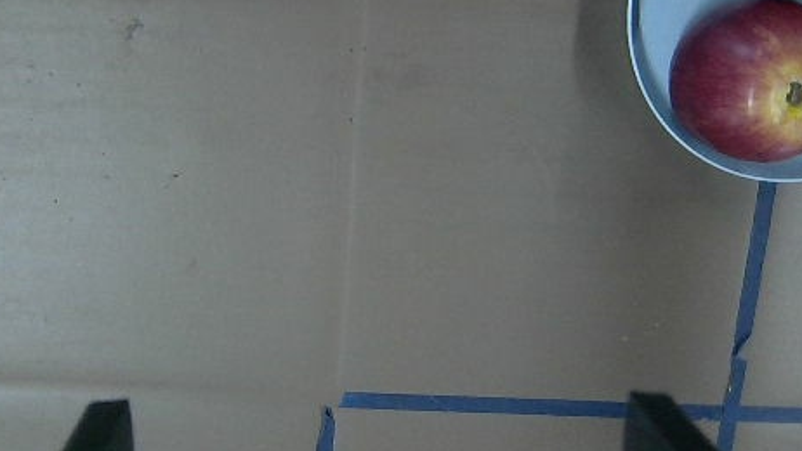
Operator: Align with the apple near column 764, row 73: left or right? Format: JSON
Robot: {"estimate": "right"}
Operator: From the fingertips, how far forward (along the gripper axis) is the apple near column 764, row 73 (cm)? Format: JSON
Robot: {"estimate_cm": 20.9}
